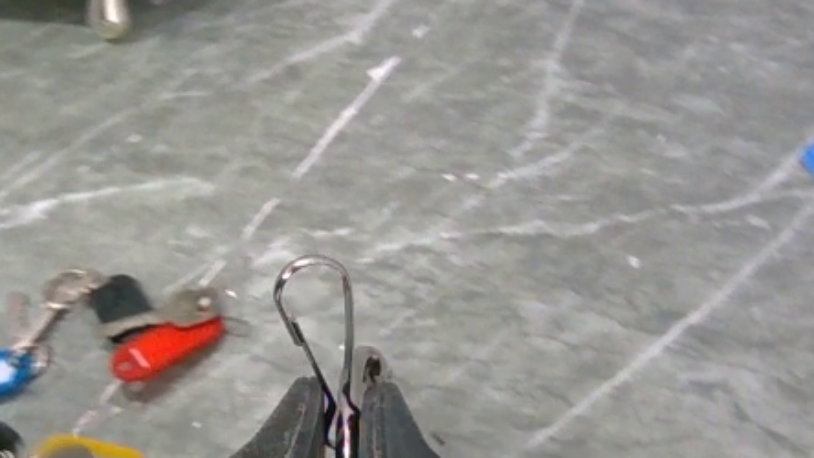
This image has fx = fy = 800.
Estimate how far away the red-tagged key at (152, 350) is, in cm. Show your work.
True span ≈ 4.4 cm
Edges: (113, 373), (210, 319)
Apparent span = √((210 - 113)² + (373 - 319)²) = 111 px
Distance = focal length · true span / apparent span = 800 · 4.4 / 111 = 31.7 cm
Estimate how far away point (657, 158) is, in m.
0.354
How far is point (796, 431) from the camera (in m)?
0.267
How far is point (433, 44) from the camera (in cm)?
43.0
